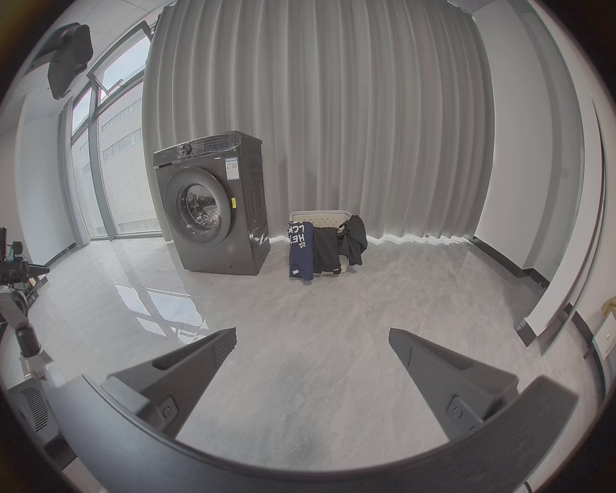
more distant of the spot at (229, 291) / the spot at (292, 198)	The spot at (292, 198)
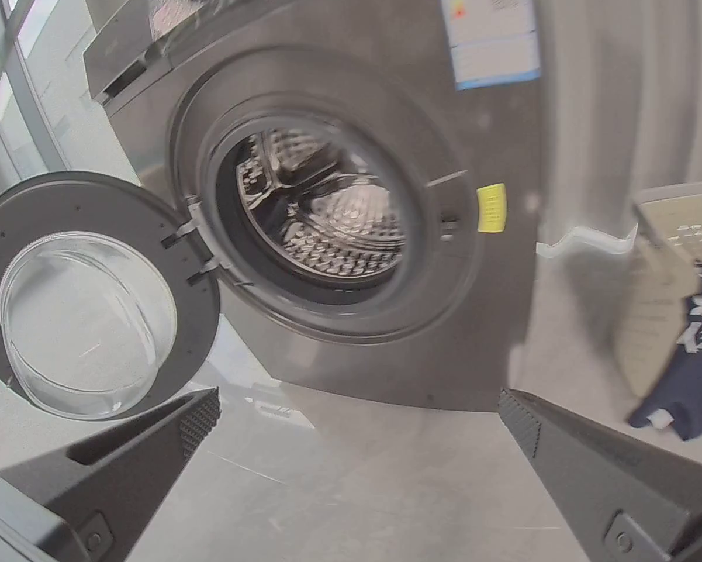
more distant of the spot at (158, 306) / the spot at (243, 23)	The spot at (158, 306)
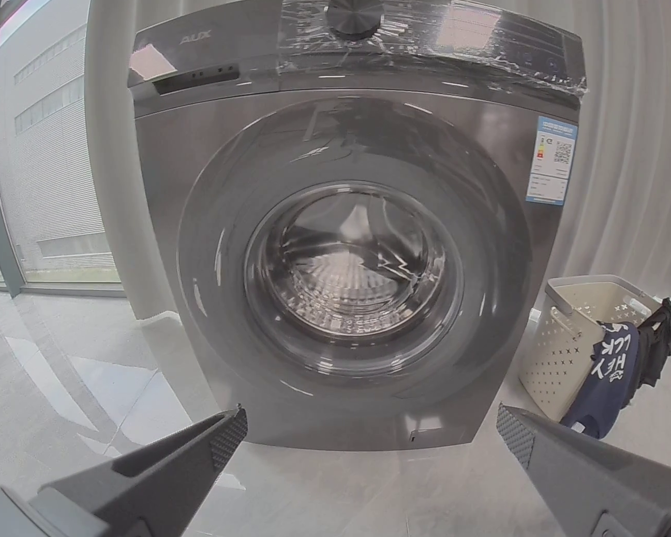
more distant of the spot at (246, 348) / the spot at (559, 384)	The spot at (559, 384)
